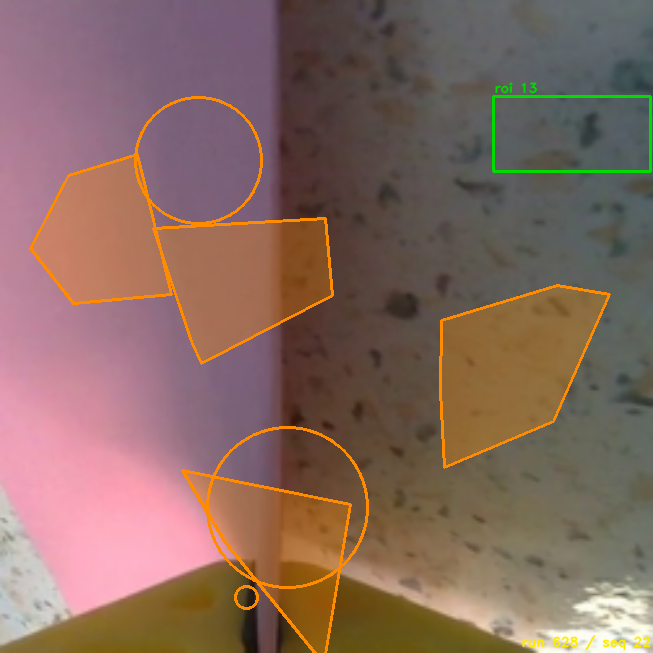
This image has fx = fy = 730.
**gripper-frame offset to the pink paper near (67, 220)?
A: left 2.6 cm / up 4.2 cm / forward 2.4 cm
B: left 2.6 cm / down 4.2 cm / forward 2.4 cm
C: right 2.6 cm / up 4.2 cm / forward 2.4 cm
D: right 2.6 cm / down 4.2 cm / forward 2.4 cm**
A

